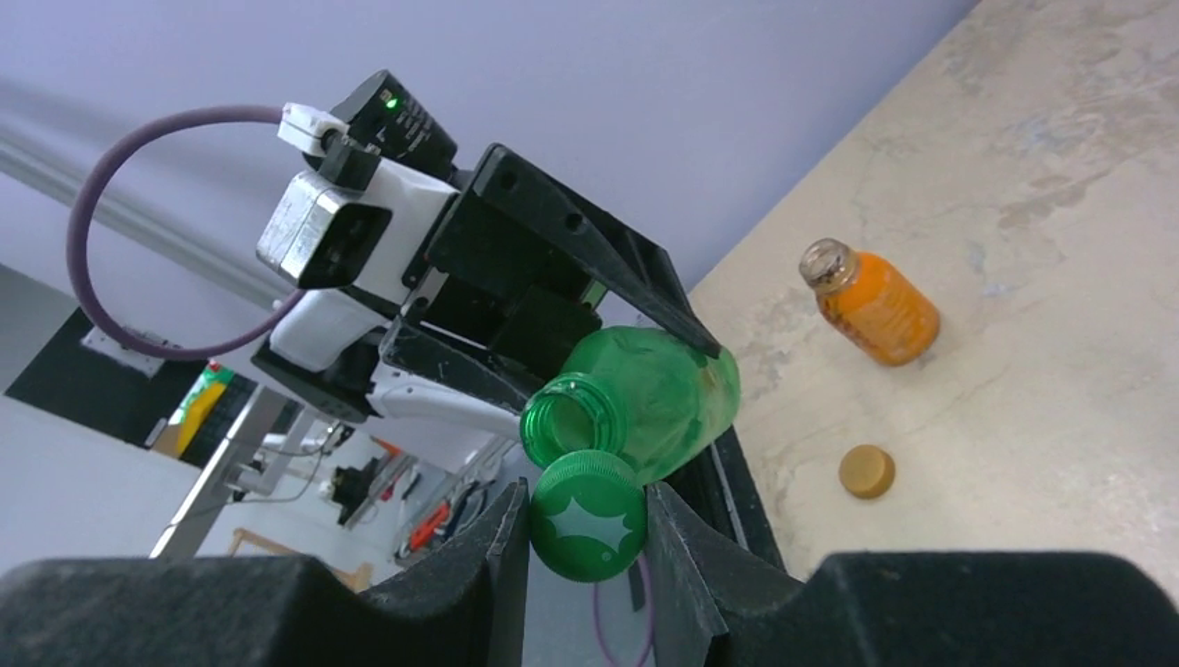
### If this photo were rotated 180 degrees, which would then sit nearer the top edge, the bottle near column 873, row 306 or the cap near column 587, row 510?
the cap

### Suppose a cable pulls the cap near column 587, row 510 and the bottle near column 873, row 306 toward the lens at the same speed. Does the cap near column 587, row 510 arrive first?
yes

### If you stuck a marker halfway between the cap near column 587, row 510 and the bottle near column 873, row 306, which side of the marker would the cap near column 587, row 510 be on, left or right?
left

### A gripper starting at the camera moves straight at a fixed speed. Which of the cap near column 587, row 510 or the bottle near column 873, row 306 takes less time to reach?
the cap

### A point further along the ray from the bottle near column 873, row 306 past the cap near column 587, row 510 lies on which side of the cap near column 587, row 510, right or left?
left

